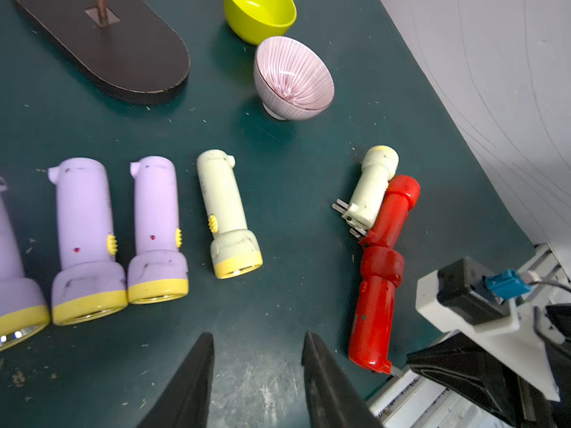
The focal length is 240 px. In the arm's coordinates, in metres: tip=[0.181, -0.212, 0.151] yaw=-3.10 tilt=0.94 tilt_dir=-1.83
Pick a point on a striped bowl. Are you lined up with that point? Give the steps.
Striped bowl: at (293, 77)
Going straight down, the gripper lands at: (199, 334)
Error right in the image ~ 0.100 m
Error up in the image ~ 0.312 m
Image right, in the arm's axes = (cos(yaw), sin(yaw)) = (cos(-3.10), sin(-3.10)) = (-0.999, -0.042)
Image up, in the arm's axes = (-sin(yaw), cos(yaw)) = (0.042, -0.999)
Move = error right * image right + error up * image up = 0.100 * (-0.999, -0.042) + 0.312 * (0.042, -0.999) = (-0.087, -0.316) m
Goal = tip + move = (0.181, -0.212) + (-0.087, -0.316) = (0.094, -0.528) m
Length of the move = sqrt((-0.087)**2 + (-0.316)**2) = 0.328 m
Lined up (within 0.02 m)? 0.328 >= 0.02, so no
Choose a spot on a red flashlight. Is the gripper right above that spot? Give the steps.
Red flashlight: at (382, 261)
Going straight down, the gripper lands at: (199, 334)
Error right in the image ~ 0.198 m
Error up in the image ~ 0.070 m
Image right, in the arm's axes = (cos(yaw), sin(yaw)) = (cos(-3.10), sin(-3.10)) = (-0.999, -0.042)
Image up, in the arm's axes = (-sin(yaw), cos(yaw)) = (0.042, -0.999)
Move = error right * image right + error up * image up = 0.198 * (-0.999, -0.042) + 0.070 * (0.042, -0.999) = (-0.195, -0.078) m
Goal = tip + move = (0.181, -0.212) + (-0.195, -0.078) = (-0.014, -0.290) m
Length of the move = sqrt((-0.195)**2 + (-0.078)**2) = 0.210 m
Lined up (within 0.02 m)? 0.210 >= 0.02, so no
